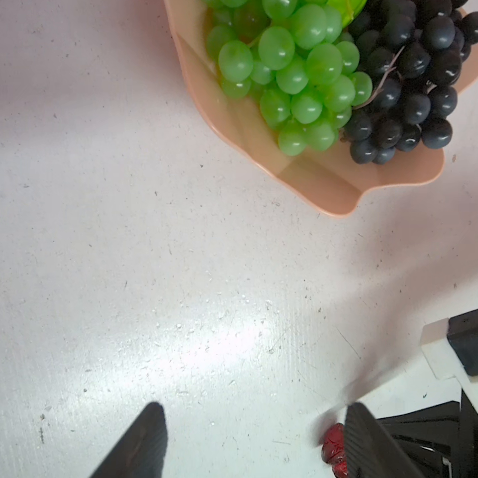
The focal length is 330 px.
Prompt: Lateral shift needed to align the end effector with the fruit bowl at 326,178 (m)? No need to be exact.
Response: 0.05m to the right to line up with the fruit bowl at 326,178.

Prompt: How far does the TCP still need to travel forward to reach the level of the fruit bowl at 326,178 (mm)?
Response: About 152mm.

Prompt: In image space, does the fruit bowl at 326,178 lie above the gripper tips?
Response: Yes.

